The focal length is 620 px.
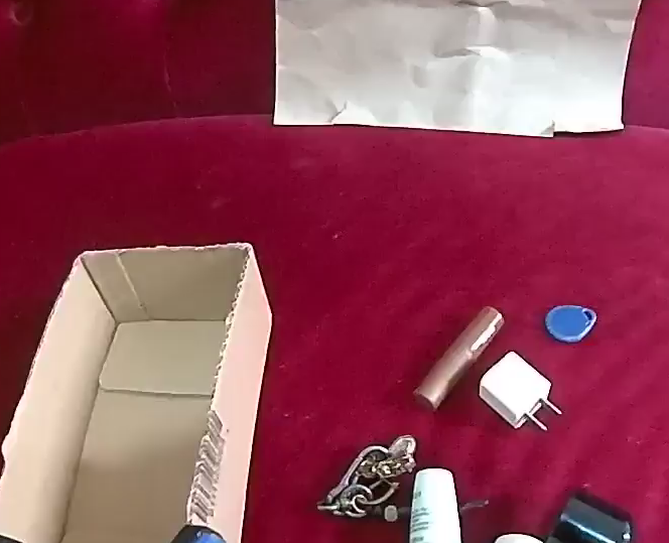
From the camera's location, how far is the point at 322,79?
0.535 meters

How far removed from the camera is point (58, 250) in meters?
0.483

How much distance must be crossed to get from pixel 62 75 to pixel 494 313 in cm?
51.2

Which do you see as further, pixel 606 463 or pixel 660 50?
pixel 660 50

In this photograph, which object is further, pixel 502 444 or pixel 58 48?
pixel 58 48

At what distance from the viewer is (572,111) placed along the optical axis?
19.65 inches

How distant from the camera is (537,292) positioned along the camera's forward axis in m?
0.391

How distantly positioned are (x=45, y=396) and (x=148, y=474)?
75 mm

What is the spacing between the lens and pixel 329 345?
1.266 feet

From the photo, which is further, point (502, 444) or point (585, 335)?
point (585, 335)

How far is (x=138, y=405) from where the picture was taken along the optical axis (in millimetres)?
368

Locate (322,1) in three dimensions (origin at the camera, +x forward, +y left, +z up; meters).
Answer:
(0.499, 0.020, 0.230)

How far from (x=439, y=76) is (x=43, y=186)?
0.380 metres

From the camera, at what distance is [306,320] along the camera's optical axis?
0.400 meters

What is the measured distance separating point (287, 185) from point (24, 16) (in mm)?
373

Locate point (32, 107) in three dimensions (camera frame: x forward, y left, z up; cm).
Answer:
(62.3, 34.6, 18.7)

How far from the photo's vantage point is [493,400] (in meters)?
0.331

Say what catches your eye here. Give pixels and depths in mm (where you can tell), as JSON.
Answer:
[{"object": "dark cap", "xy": [595, 529], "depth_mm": 255}, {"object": "empty open cardboard box", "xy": [138, 418], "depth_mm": 363}, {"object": "metal chain", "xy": [372, 479]}, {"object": "white plug adapter", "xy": [516, 393], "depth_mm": 323}, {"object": "brown tube", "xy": [459, 357], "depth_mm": 351}, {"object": "blue tag", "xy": [570, 322], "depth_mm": 367}]
